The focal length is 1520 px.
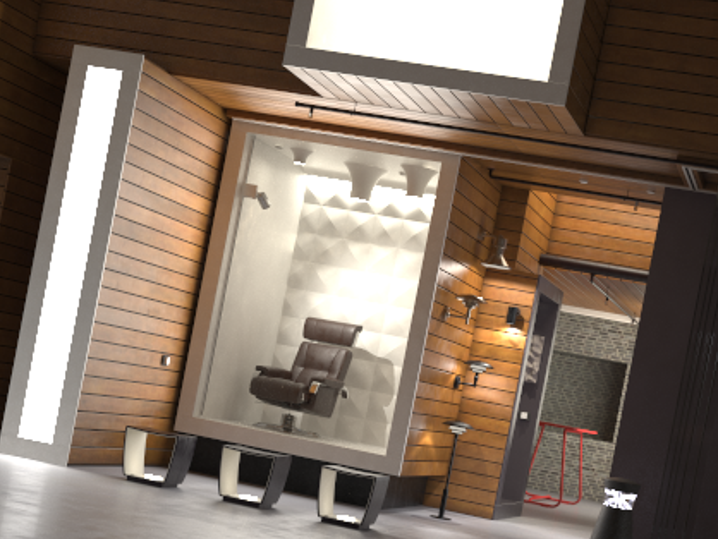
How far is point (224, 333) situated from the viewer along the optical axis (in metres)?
13.3

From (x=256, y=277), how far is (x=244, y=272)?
311 mm

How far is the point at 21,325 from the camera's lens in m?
11.5

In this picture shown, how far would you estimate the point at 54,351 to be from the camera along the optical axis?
11.4 meters

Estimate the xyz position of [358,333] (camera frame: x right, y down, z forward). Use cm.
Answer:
(-1, 59, 1396)

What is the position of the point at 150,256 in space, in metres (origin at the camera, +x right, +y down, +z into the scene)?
(-1.63, -0.09, 12.14)

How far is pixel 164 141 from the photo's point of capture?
12.1m

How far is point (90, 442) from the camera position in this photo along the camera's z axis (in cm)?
1162

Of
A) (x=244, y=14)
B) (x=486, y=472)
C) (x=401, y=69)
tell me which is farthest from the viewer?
(x=486, y=472)

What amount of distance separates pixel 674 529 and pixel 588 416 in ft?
38.7

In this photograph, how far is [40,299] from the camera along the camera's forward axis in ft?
37.8

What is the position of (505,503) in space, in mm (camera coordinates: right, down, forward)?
(1398, 2233, 14338)

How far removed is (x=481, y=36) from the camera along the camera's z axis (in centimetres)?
1215

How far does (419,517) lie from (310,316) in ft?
8.84

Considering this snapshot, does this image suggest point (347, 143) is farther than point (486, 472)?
No

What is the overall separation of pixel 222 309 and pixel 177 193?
4.12 ft

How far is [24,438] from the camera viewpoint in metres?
11.4

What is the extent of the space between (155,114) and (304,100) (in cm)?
113

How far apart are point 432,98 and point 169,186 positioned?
2.54m

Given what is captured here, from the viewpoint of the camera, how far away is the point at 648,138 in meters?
10.9

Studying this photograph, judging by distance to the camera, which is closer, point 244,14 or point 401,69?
point 401,69

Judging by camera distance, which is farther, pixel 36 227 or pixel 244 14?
pixel 36 227

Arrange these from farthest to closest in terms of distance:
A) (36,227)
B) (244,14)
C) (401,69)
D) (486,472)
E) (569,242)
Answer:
(569,242) → (486,472) → (36,227) → (244,14) → (401,69)
